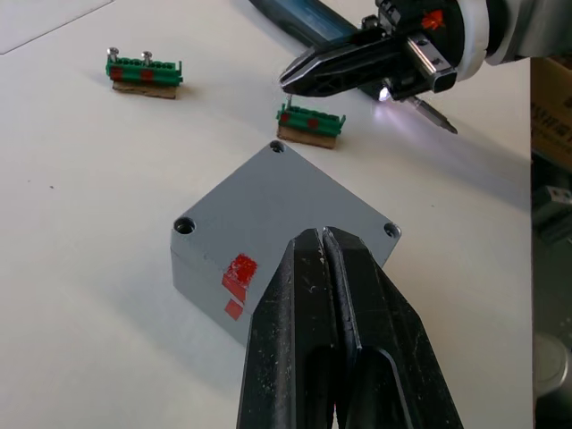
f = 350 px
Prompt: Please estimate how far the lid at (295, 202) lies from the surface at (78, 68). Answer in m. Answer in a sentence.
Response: From the lid at (295, 202) to the surface at (78, 68) it is 0.20 metres.

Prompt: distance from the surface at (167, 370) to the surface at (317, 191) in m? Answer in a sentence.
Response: The distance of the surface at (167, 370) from the surface at (317, 191) is about 0.11 metres.

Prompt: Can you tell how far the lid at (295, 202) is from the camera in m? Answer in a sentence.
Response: The lid at (295, 202) has a depth from the camera of 0.15 metres.

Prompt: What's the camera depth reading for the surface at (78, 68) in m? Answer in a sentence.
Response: The surface at (78, 68) is at a depth of 0.24 metres.

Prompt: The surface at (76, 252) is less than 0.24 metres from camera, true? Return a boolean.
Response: True

